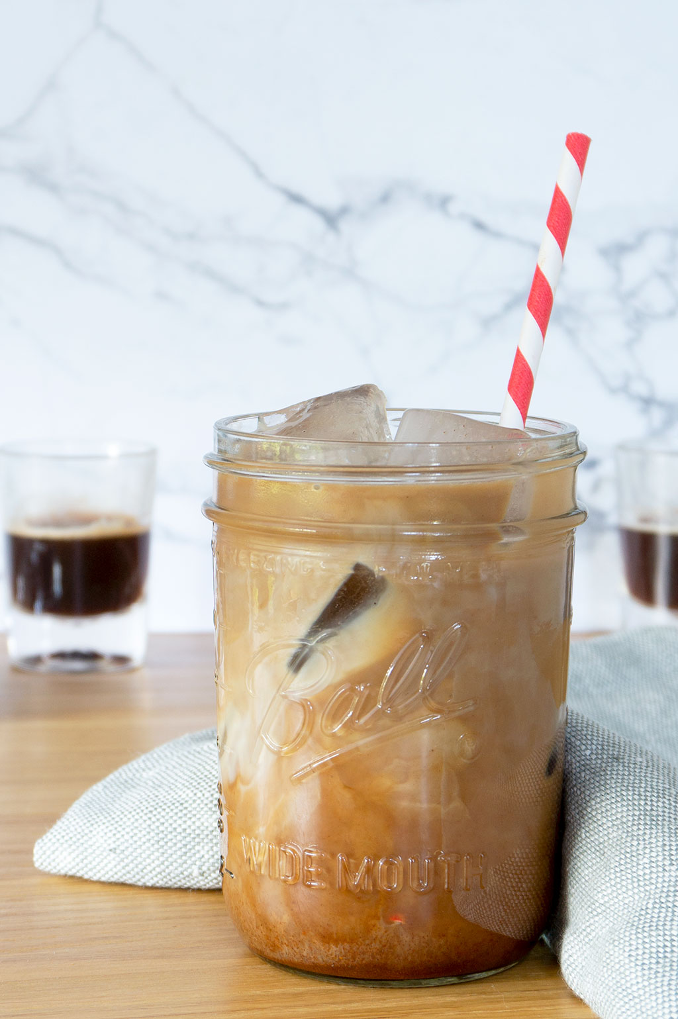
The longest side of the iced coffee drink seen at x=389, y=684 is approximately 13.4 centimeters.
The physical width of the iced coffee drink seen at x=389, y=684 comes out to 7.8 centimeters.
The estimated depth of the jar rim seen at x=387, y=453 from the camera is 36.2 centimeters.
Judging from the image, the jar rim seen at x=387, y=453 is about 8.5 centimeters long.
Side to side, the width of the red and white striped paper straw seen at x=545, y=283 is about 0.6 centimeters.
